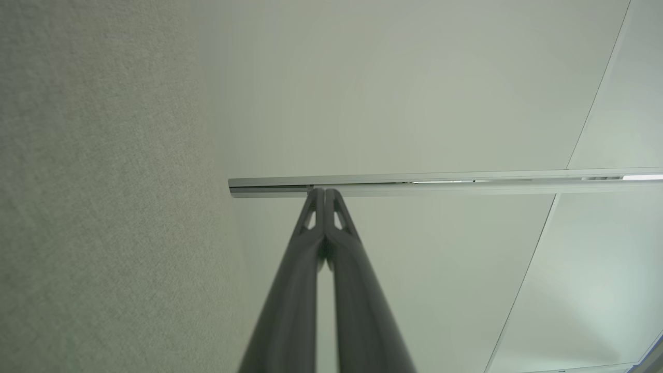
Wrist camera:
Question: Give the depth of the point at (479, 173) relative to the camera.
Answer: About 27.9 inches

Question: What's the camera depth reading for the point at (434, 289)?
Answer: About 35.5 inches

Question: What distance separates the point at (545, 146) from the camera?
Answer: About 26.7 inches

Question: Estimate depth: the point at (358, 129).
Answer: About 26.2 inches

